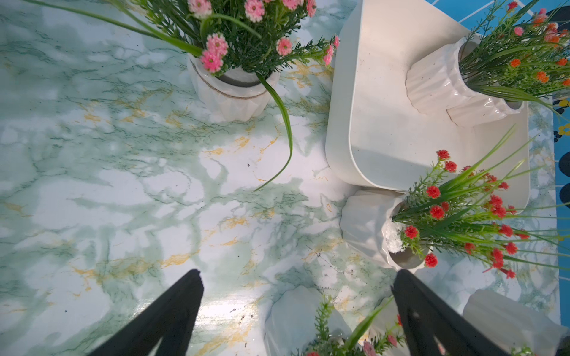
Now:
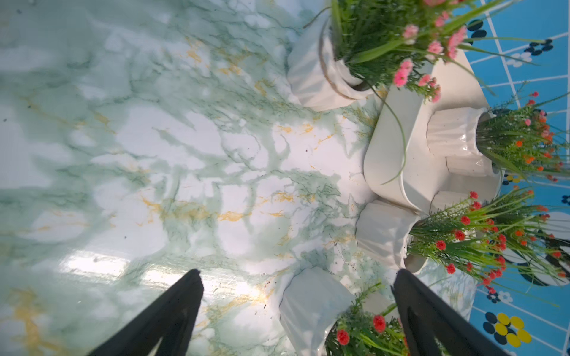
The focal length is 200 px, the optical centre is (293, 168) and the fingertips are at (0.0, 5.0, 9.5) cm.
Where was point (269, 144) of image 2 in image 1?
[200, 173]
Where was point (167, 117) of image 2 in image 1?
[79, 184]
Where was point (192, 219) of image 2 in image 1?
[132, 274]
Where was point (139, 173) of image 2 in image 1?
[64, 246]
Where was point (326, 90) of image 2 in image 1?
[220, 99]
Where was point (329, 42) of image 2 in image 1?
[191, 55]
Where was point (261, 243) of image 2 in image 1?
[221, 278]
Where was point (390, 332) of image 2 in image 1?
out of view
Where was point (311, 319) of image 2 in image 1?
out of view
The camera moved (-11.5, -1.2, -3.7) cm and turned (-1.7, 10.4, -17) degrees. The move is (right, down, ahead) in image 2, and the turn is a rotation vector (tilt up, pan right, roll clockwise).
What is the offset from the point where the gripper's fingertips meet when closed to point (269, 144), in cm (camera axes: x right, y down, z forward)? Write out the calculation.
Same point in image 1: (200, 173)
Lens distortion: small
With the camera's turn undone = (200, 173) rotated by (1.7, -10.4, 17) degrees = (155, 131)
Disparity in x = 155 - 269 = -114 px
Pixels from centre = 155 - 293 = -138 px
Depth = (focal length · move right - pixels from centre · move ahead) / disparity = (200 · (-11.5) - (-138) · (-3.7)) / (-114) = (-2300 - 510.6) / (-114) = -2810.6 / (-114) = 24.7 cm
Right of the camera ≈ -3.0 cm
Down from the camera ≈ -2.7 cm
Offset = (right, down, depth) - fingertips = (-3.0, -2.7, 24.7) - (0.0, 5.0, 9.5) = (-3.0, -7.7, 15.2) cm
Between the fingers? no
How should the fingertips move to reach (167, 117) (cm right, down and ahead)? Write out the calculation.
Same point in image 1: (79, 184)
Lens distortion: small
With the camera's turn undone = (79, 184) rotated by (1.7, -10.4, 17) degrees = (-12, 95)
Disparity in x = -12 - 167 = -179 px
Pixels from centre = -12 - 293 = -305 px
Depth = (focal length · move right - pixels from centre · move ahead) / disparity = (200 · (-11.5) - (-305) · (-3.7)) / (-179) = (-2300 - 1128.5) / (-179) = -3428.5 / (-179) = 19.2 cm
Right of the camera ≈ -12.2 cm
Down from the camera ≈ -4.6 cm
Offset = (right, down, depth) - fingertips = (-12.2, -4.6, 19.2) - (0.0, 5.0, 9.5) = (-12.2, -9.6, 9.7) cm
Between the fingers? no
